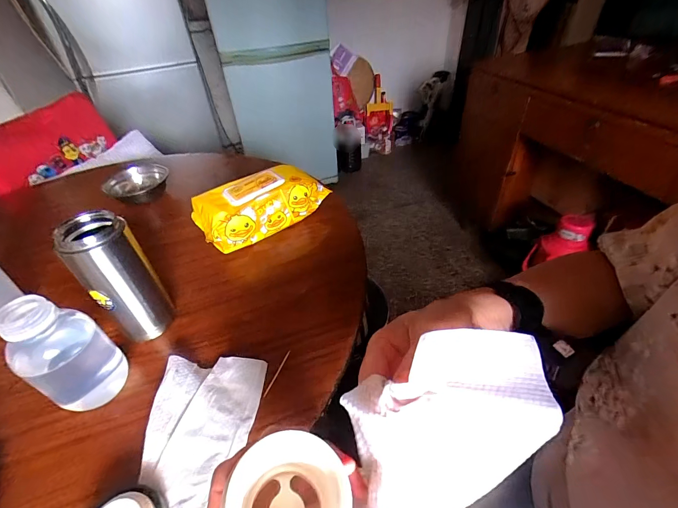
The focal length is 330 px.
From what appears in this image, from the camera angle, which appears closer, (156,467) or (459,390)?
(459,390)

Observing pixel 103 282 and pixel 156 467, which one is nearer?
pixel 156 467

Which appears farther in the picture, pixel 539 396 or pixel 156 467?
pixel 156 467

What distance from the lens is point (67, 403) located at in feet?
1.046

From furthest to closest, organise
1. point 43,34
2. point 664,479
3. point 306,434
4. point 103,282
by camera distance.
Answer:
point 43,34
point 103,282
point 664,479
point 306,434

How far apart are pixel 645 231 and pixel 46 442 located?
2.011 feet

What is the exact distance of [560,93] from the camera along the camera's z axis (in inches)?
46.90

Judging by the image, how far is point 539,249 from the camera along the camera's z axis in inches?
46.31

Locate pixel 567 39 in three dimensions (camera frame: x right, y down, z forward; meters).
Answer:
(0.935, -0.879, 1.339)

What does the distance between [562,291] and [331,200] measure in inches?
15.10

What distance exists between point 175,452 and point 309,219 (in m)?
0.383

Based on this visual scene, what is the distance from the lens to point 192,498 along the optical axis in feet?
0.905

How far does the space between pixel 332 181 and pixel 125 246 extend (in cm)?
184.7

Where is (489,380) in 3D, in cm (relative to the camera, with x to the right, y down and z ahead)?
(9.8, 8.3, 21.3)

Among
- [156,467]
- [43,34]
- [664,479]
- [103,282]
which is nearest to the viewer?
[664,479]

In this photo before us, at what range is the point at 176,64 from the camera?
1711mm

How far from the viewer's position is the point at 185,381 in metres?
0.344

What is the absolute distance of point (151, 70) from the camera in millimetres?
1832

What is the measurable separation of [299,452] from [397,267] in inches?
54.71

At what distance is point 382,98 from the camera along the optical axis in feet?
7.758

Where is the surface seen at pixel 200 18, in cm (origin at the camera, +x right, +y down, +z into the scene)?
(-76.4, -129.5, 180.0)

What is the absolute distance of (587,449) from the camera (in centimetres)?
32.4

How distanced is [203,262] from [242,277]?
0.073 m
